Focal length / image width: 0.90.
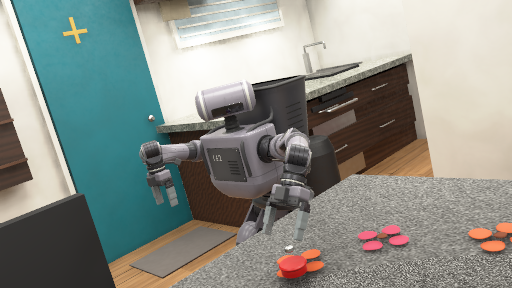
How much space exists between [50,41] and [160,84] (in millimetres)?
1009

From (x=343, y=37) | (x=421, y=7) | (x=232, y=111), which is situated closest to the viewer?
(x=232, y=111)

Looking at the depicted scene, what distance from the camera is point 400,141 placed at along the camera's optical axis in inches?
187.15

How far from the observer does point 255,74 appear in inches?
193.40

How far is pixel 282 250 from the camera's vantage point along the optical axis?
138.8 centimetres

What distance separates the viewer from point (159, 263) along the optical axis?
3.406 metres

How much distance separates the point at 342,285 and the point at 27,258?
4.038ft

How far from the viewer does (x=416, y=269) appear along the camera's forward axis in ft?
3.617

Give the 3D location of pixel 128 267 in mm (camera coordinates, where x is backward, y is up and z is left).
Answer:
(-3511, -941, 971)

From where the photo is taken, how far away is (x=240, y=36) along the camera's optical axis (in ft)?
15.695

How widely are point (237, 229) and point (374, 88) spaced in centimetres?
182.7

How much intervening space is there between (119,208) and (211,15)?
6.658 ft

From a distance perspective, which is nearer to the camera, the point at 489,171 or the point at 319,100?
the point at 489,171

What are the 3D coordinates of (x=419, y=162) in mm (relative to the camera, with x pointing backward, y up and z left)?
(-4203, -169, -1491)

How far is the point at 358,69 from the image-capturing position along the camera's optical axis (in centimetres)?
444.2

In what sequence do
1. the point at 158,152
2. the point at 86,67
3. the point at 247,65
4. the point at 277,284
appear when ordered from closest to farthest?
1. the point at 277,284
2. the point at 158,152
3. the point at 86,67
4. the point at 247,65

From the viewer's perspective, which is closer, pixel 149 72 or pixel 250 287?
pixel 250 287

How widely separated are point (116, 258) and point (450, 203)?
298.1 centimetres

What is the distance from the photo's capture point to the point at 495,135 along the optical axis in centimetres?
278.2

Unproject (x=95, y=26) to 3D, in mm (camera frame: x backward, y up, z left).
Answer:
(-3652, 931, 1272)

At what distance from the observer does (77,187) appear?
353.1 centimetres

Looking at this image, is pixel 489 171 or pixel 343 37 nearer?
pixel 489 171

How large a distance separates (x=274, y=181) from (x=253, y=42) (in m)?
3.227
